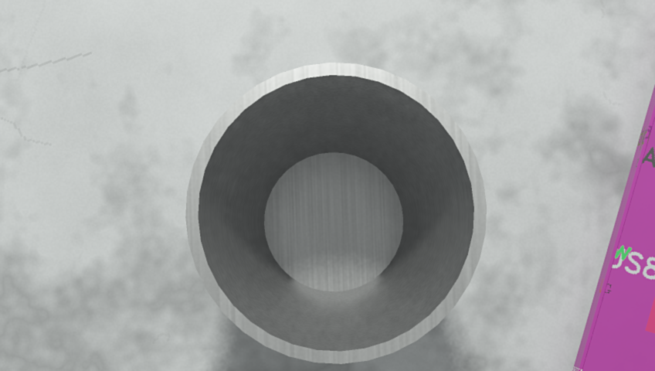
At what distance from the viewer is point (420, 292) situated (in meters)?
0.33

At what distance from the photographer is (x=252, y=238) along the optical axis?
0.37 m

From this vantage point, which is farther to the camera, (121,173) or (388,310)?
(121,173)

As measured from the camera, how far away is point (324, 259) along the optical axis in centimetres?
39.9

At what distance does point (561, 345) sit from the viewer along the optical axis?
402 mm

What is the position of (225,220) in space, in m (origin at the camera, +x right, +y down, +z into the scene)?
(-0.027, 0.009, 0.333)

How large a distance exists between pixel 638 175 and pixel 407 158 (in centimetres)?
8.3

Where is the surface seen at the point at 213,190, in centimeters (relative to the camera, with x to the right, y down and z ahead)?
(-2.9, 0.1, 31.5)

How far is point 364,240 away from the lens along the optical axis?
39.9cm

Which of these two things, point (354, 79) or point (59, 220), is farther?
point (59, 220)

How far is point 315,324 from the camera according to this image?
1.092ft

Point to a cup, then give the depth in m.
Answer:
(336, 212), 0.400 m

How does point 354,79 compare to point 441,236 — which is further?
point 441,236

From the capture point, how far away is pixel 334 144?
388 millimetres

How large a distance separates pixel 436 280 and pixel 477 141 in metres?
0.10

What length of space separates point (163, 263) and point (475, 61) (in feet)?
0.40

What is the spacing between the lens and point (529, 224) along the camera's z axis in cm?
40.4

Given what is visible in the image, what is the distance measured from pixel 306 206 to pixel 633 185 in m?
0.10
